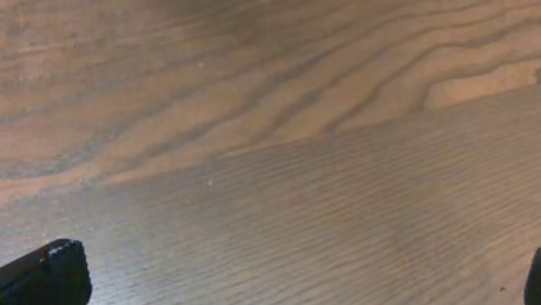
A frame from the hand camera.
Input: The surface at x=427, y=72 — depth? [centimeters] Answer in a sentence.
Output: From the viewpoint of this photo, the surface at x=427, y=72 is 32.5 cm away.
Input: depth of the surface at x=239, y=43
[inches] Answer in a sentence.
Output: The distance between the lens and the surface at x=239, y=43 is 11.8 in.
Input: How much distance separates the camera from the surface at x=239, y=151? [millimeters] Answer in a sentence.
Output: Seen from the camera, the surface at x=239, y=151 lies at a depth of 299 mm.
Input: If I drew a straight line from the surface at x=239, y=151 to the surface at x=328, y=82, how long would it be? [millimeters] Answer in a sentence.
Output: The distance of the surface at x=239, y=151 from the surface at x=328, y=82 is about 76 mm.
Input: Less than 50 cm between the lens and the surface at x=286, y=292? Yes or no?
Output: yes
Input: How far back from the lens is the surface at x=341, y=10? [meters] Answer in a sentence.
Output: In this image, the depth of the surface at x=341, y=10 is roughly 0.313 m.
